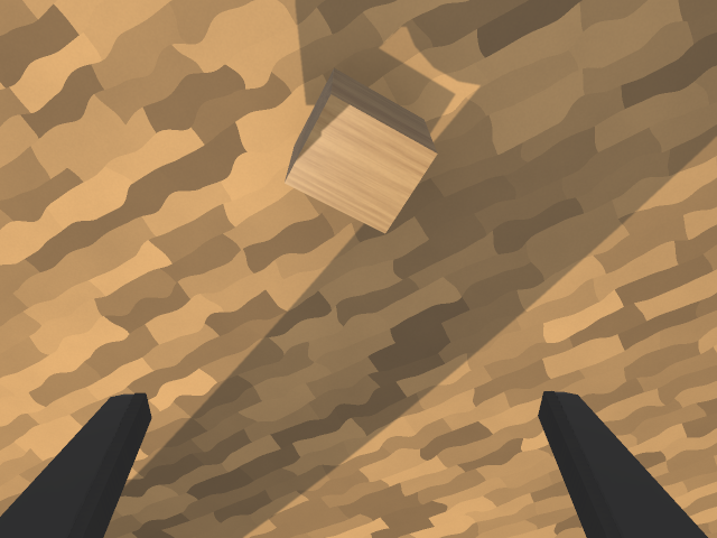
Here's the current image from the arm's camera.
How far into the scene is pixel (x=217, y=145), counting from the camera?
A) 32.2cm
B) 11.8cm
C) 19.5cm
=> C
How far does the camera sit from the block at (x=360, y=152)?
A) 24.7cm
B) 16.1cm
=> B
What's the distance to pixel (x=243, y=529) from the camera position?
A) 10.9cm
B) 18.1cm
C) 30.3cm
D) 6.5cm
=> C
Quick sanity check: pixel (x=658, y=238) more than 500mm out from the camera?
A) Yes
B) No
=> B
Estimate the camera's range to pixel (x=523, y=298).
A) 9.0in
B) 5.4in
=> A
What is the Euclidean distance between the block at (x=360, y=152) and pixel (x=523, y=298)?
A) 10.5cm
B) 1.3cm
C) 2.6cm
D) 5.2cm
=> A
